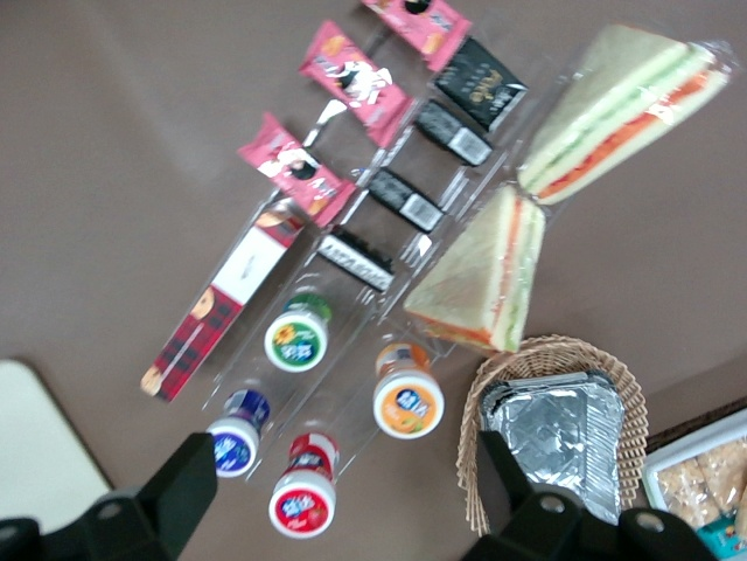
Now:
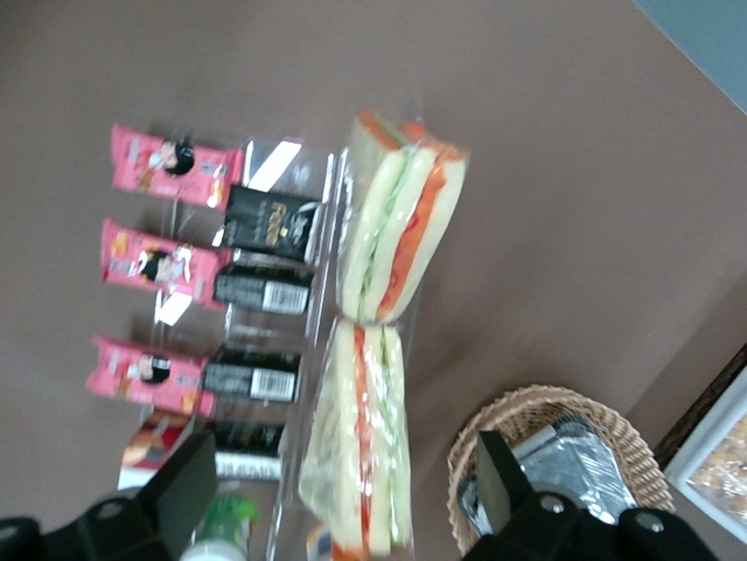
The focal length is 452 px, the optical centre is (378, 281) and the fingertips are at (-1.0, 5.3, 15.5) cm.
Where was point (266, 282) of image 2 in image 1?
[462, 126]
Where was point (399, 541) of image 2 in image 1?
[513, 347]
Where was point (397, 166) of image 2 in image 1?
[675, 58]
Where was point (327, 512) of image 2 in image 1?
[450, 311]
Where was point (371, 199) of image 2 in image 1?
[631, 78]
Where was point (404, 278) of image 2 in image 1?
[590, 167]
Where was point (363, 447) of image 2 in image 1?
[506, 274]
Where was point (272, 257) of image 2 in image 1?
[465, 113]
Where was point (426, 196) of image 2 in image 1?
[669, 98]
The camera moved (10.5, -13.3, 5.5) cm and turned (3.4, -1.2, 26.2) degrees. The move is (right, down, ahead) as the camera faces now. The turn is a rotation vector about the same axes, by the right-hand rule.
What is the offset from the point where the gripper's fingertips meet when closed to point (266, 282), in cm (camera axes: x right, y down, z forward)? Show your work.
Same point in image 1: (462, 126)
Lens distortion: small
Corrected for the turn = (462, 126) rotated by (-3.4, 1.2, -26.2) degrees = (400, 132)
Parallax in y = 132 − 282 = -150 px
Pixels from centre = 132 − 281 = -149 px
Depth = (focal length × move down − pixels from centre × move ahead) ÷ parallax = (452 × (-13.3) − (-149) × 5.5) ÷ (-150) = (-6011.6 − (-819.5)) ÷ (-150) = -5192.1 ÷ (-150) = 34.6 cm
Right of the camera = (x − centre x) × depth ÷ focal length = (266 − 378) × 34.6 ÷ 452 = -8.6 cm
Down from the camera = (y − centre y) × depth ÷ focal length = (282 − 281) × 34.6 ÷ 452 = 0.1 cm
From the fingertips = (right, down, depth) − fingertips = (-8.6, 0.1, 34.6) − (-1.0, 5.3, 15.5) = (-7.6, -5.2, 19.1) cm
Between the fingers? no
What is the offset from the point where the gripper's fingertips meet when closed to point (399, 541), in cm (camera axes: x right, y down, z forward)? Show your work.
Same point in image 1: (513, 347)
Lens distortion: small
Corrected for the turn = (513, 347) rotated by (-3.4, 1.2, -26.2) degrees = (546, 305)
Parallax in y = 305 − 541 = -236 px
Pixels from centre = 305 − 281 = 24 px
Depth = (focal length × move down − pixels from centre × move ahead) ÷ parallax = (452 × (-13.3) − 24 × 5.5) ÷ (-236) = (-6011.6 − 132) ÷ (-236) = -6143.6 ÷ (-236) = 26.0 cm
Right of the camera ≈ 1.2 cm
Down from the camera ≈ 15.2 cm
From the fingertips = (right, down, depth) − fingertips = (1.2, 15.2, 26.0) − (-1.0, 5.3, 15.5) = (2.2, 9.9, 10.5) cm
Between the fingers? no
